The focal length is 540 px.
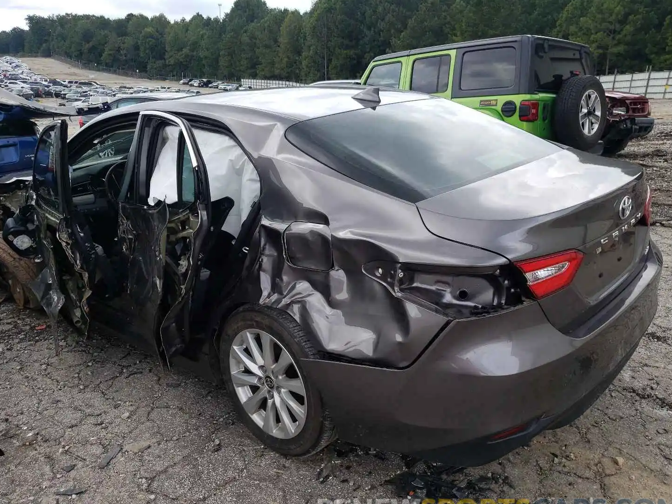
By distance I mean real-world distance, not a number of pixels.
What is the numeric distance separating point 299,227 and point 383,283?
17.1 inches

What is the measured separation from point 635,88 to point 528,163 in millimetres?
35802

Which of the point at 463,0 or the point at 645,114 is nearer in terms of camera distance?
the point at 645,114

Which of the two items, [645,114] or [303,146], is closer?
[303,146]

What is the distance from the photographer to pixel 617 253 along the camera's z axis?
2198mm

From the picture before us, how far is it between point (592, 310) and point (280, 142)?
1422mm

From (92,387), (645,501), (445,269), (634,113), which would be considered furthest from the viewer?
(634,113)

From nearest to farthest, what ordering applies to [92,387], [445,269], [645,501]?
[445,269]
[645,501]
[92,387]

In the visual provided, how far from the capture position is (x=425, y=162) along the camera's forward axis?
7.62ft

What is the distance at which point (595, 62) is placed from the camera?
5213 cm

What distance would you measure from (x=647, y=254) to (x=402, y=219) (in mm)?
1418

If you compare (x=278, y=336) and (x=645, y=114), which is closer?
(x=278, y=336)

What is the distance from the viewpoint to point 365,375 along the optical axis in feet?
6.37

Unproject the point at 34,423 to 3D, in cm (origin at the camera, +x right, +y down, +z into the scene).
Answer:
(-156, 89, 275)

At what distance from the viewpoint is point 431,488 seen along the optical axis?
2.24 m

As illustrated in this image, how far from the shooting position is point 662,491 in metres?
2.17

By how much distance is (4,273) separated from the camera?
4145 millimetres

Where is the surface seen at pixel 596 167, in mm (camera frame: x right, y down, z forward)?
(1178, -381, 2463)

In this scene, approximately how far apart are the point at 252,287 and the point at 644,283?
170 centimetres

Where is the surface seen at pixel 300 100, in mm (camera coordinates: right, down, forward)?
(-184, -779, 2783)

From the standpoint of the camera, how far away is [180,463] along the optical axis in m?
2.43

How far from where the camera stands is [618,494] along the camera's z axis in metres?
2.16

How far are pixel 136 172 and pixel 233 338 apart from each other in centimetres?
110
